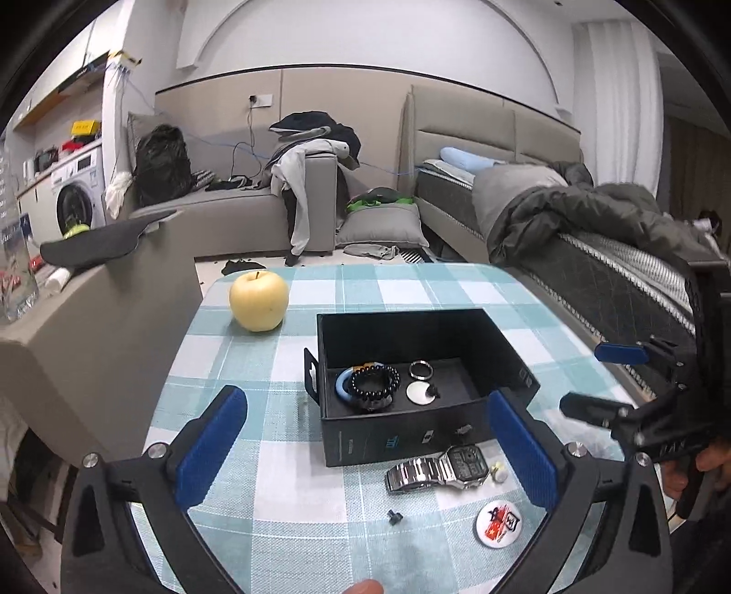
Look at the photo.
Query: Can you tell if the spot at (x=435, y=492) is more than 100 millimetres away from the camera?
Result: yes
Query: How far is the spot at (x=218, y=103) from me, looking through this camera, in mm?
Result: 1315 millimetres
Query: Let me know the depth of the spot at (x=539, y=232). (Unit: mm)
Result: 660 millimetres
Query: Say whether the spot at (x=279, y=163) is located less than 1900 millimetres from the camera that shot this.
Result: yes
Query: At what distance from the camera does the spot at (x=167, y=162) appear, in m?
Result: 1.032 metres
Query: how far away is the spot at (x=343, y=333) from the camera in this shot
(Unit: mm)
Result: 268 millimetres
